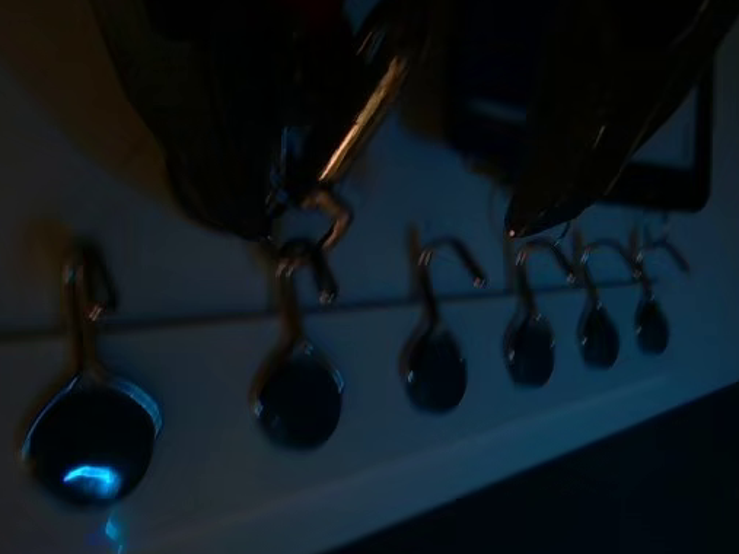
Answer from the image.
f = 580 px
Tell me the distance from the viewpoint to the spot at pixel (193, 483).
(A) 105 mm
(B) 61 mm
A
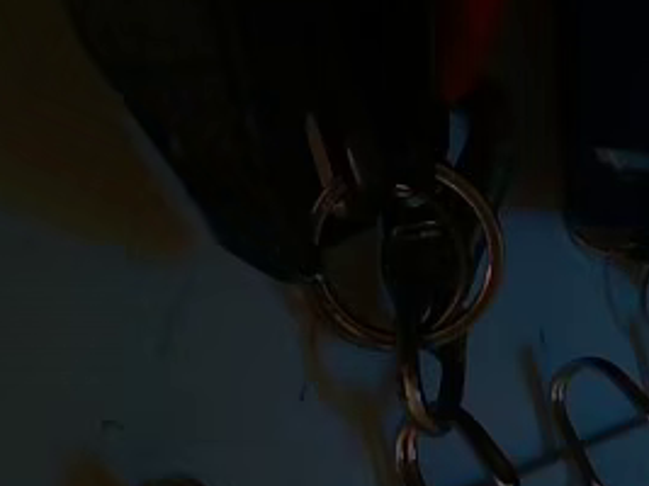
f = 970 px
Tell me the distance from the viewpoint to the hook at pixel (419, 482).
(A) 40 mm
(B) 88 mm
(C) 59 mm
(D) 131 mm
D
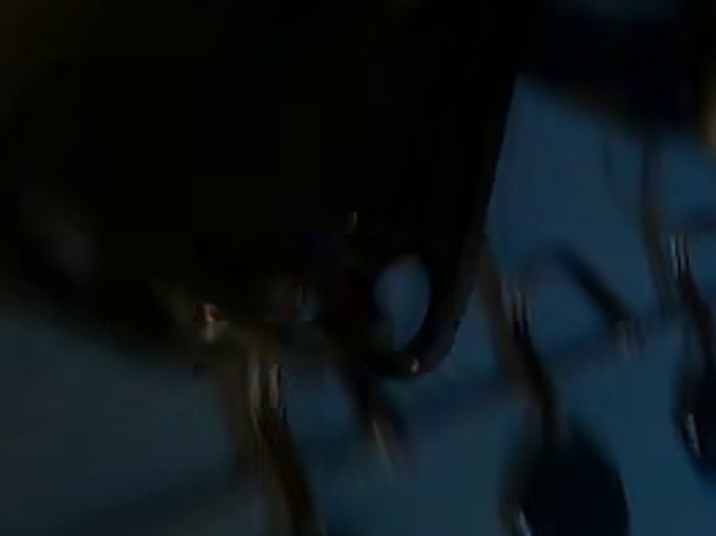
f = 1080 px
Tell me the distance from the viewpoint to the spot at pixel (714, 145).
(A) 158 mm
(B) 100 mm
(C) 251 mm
A
